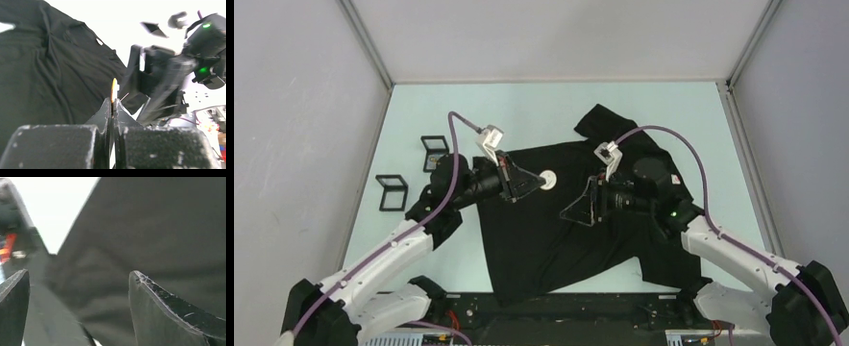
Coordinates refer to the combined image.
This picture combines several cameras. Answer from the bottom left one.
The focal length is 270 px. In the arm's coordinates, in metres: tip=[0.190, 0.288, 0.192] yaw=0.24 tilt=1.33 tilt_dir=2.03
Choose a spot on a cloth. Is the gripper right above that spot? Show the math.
Cloth: pixel (202, 201)
Spot straight below the gripper: (194, 305)
Gap right in the image ≈ 0.025 m
Gap up in the image ≈ 0.108 m
Image right, in the arm's axes = (cos(yaw), sin(yaw)) = (cos(0.24), sin(0.24)) = (0.971, 0.238)
Image up, in the arm's axes = (-sin(yaw), cos(yaw)) = (-0.238, 0.971)
Move = gap right × image right + gap up × image up = 0.025 × (0.971, 0.238) + 0.108 × (-0.238, 0.971) = (-0.001, 0.111) m
Target = tip + move = (0.190, 0.288) + (-0.001, 0.111) = (0.189, 0.399) m
Length of the move = √((-0.001)² + 0.111²) = 0.111 m
Lined up (within 0.02 m)? 0.111 ≥ 0.02, so no
